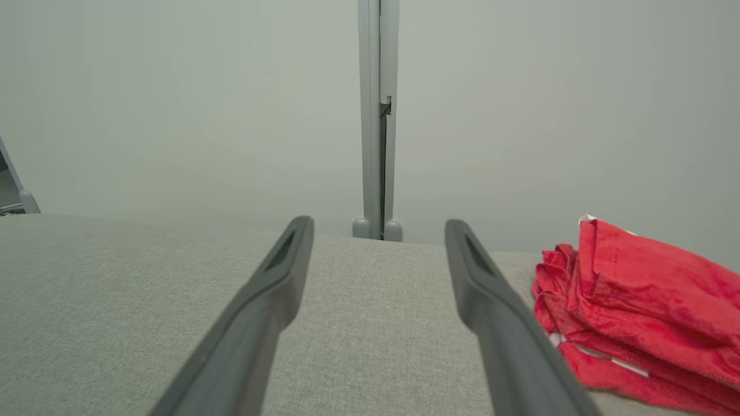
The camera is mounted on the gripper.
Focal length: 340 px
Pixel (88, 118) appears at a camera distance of 790 mm.
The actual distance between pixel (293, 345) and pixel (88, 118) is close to 850 mm.
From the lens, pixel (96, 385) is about 239 mm away.
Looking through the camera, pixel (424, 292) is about 334 mm away.
